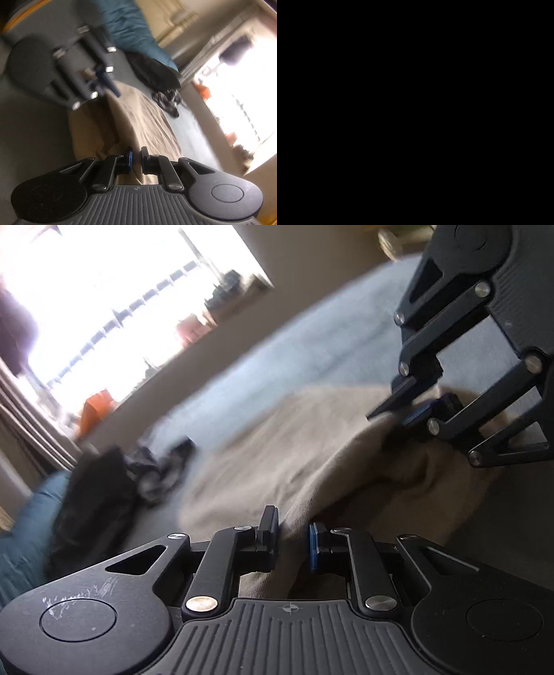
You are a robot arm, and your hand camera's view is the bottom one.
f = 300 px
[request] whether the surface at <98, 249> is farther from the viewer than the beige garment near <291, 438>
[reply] yes
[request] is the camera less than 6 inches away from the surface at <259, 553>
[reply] yes
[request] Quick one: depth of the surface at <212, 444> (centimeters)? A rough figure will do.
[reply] around 51 centimeters
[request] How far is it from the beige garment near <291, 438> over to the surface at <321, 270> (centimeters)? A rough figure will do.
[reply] around 159 centimeters
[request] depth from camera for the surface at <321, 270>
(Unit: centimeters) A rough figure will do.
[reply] around 149 centimeters
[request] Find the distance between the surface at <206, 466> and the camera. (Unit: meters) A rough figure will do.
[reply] around 0.32 meters
